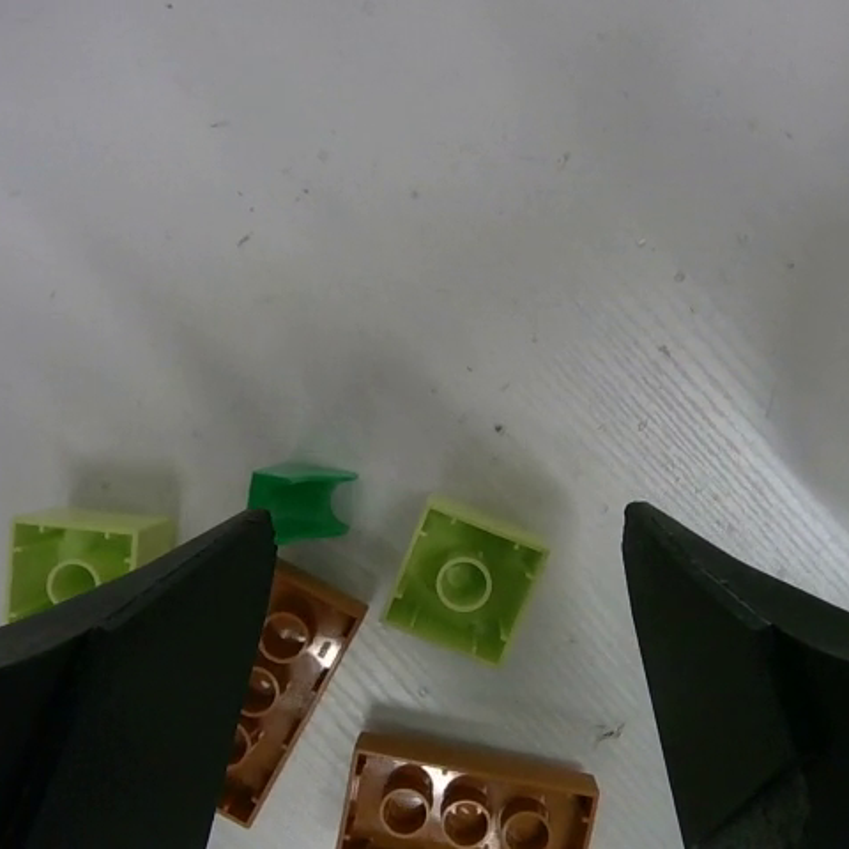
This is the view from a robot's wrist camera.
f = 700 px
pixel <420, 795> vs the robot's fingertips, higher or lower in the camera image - lower
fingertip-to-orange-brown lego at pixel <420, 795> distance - 3.1in
